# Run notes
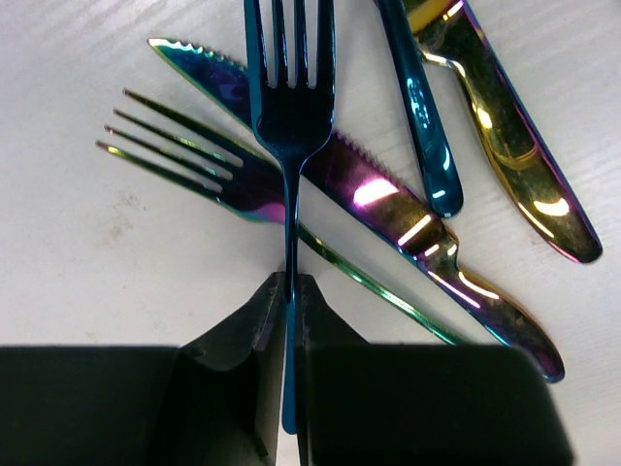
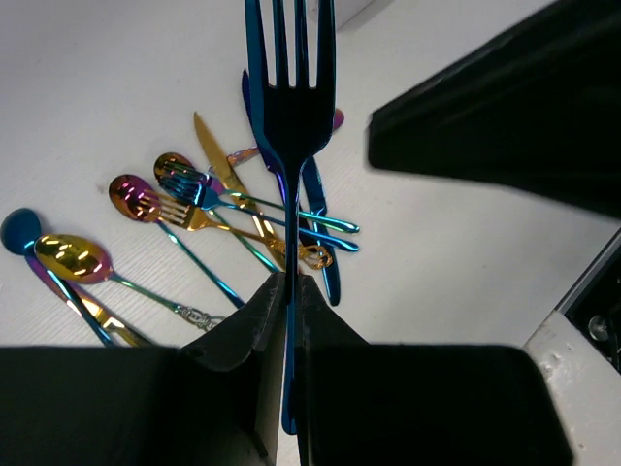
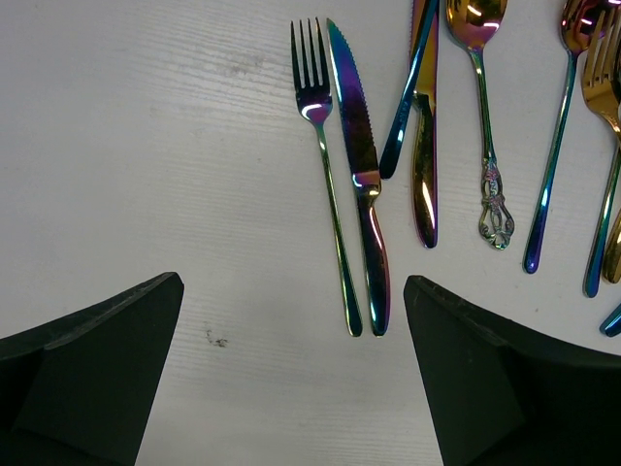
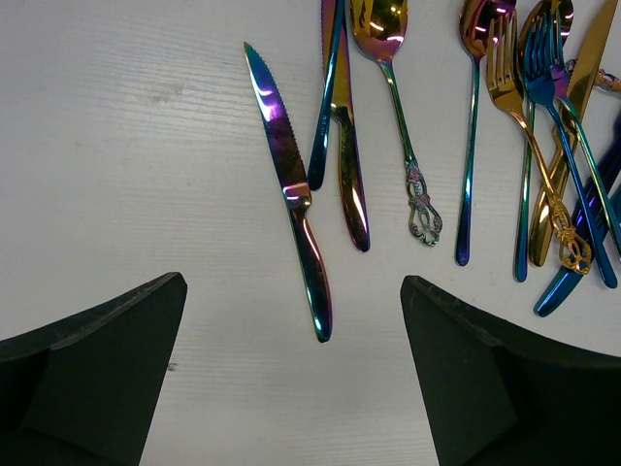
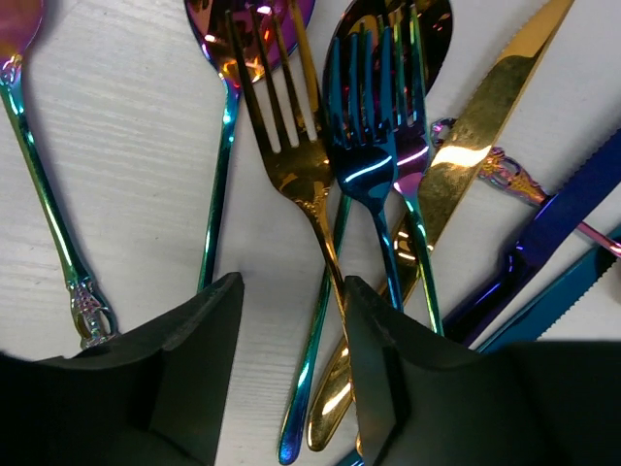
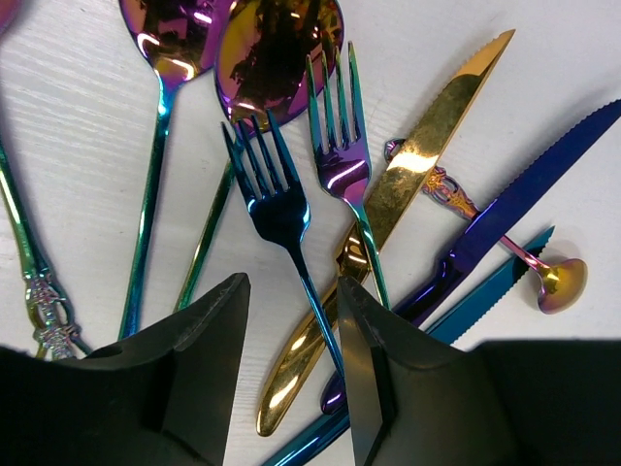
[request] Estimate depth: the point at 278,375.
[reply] 18.7 cm
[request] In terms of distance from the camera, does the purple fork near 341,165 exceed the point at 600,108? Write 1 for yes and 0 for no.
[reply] 0
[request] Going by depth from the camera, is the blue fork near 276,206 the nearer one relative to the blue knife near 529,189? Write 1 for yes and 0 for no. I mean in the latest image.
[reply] 1
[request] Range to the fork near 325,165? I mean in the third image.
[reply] 25.6 cm
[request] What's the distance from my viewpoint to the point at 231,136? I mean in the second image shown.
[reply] 41.3 cm
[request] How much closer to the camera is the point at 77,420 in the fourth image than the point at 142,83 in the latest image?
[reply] 4.7 cm
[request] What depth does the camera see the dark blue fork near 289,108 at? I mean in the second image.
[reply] 10.8 cm
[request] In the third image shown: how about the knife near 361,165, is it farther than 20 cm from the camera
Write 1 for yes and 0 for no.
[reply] 1
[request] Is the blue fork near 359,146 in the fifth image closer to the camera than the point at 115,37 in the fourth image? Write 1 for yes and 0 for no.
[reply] 1
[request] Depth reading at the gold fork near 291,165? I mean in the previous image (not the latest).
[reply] 13.7 cm
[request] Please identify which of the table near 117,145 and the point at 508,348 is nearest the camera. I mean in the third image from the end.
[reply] the point at 508,348
